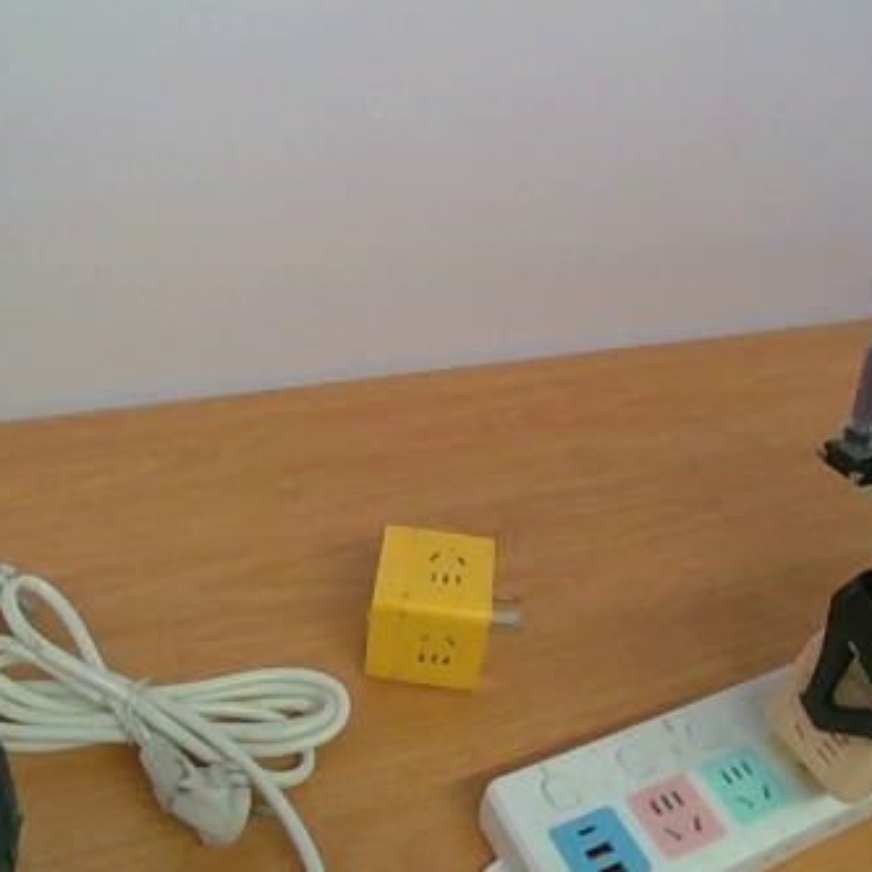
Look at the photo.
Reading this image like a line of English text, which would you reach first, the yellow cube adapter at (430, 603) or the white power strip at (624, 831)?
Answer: the yellow cube adapter
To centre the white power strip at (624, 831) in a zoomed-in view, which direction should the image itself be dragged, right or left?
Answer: left
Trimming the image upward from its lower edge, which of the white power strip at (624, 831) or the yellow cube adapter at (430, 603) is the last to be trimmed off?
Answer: the yellow cube adapter
